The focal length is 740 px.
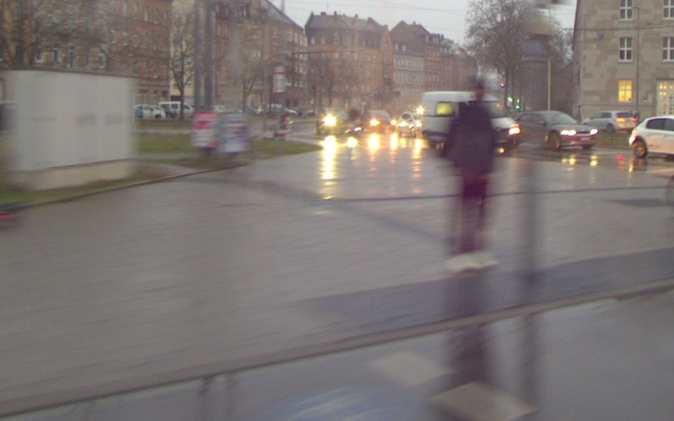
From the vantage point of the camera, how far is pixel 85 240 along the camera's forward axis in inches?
312

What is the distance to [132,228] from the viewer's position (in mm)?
8764

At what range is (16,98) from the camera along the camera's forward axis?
11.5 m

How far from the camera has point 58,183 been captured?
11920 millimetres

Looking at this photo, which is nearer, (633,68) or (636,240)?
(636,240)

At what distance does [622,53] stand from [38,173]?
60.9 metres

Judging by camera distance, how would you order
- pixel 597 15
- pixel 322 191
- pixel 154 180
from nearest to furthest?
pixel 322 191 < pixel 154 180 < pixel 597 15

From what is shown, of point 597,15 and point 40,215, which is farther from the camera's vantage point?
point 597,15

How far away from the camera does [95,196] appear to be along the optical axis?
446 inches

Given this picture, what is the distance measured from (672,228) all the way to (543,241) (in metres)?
2.33

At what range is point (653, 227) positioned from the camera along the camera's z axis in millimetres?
9749

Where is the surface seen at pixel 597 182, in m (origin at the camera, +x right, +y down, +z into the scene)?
(5.41, -0.56, 15.21)

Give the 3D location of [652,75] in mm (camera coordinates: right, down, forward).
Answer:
(27482, -11269, 62606)

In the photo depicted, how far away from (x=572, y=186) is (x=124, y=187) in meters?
8.18

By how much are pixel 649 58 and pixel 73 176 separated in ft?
200

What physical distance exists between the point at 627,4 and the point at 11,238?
64.2 meters

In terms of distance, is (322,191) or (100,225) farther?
(322,191)

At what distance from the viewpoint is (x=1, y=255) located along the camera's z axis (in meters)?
7.21

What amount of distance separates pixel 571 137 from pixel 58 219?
80.8 feet

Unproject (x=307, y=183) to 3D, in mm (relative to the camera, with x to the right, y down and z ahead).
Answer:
(-523, -491, 13796)

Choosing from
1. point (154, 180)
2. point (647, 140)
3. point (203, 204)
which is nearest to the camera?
point (203, 204)

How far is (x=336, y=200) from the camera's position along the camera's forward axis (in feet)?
37.2

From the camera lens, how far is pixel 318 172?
15987 mm
